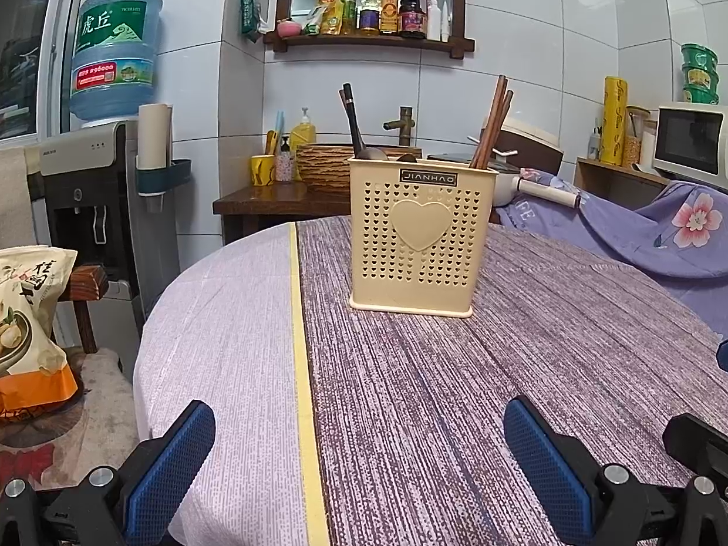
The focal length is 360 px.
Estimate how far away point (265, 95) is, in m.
1.207
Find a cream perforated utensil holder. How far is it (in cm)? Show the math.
Position in the image: (418, 218)
Opposite edges: (352, 231), (484, 242)
Apparent size = √((484 − 352)² + (242 − 231)²) = 132 px
Real size ≈ 13.1 cm
Distance from the camera = focal length × real size ÷ apparent size = 360 × 13.1 ÷ 132 = 35.7 cm
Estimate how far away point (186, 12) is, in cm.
72.9
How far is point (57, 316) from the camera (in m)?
0.838
